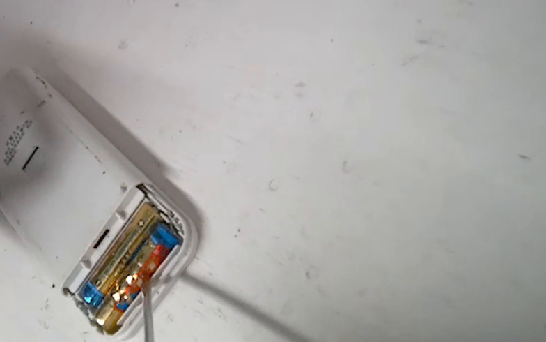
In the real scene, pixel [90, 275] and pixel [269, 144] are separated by 79mm, point to point.
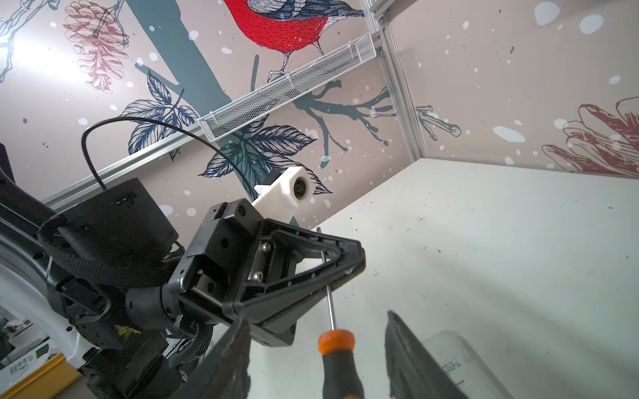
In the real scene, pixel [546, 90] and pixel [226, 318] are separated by 587mm, point to point.
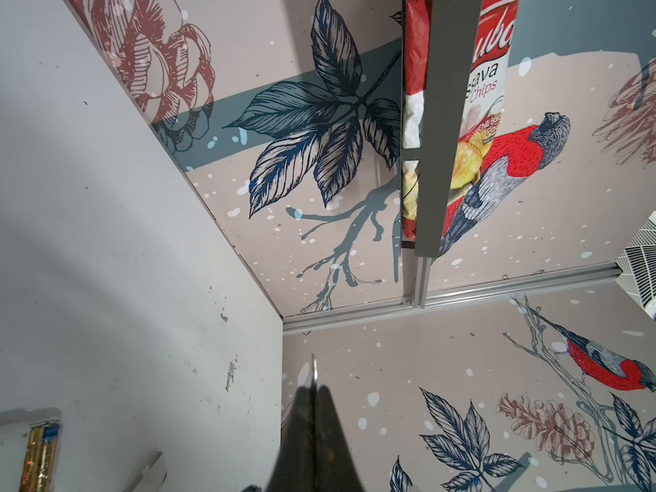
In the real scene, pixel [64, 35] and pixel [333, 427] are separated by 406mm, point to point.
